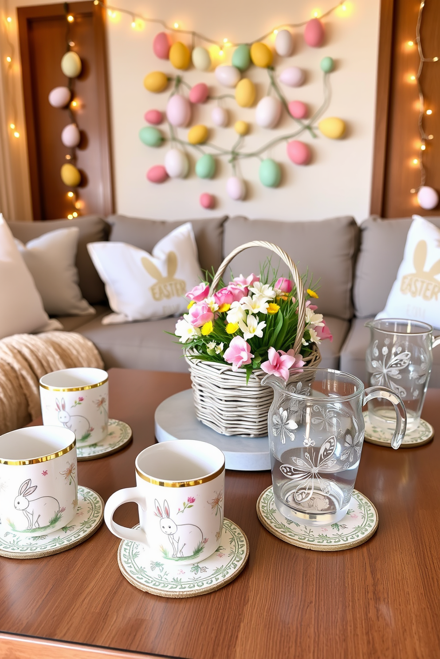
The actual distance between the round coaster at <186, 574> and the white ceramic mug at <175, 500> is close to 80 mm.
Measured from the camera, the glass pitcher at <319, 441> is 783 mm away.
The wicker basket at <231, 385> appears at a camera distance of 955 mm.
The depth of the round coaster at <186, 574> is 729 mm.
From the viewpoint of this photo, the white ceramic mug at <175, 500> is 708 mm away.
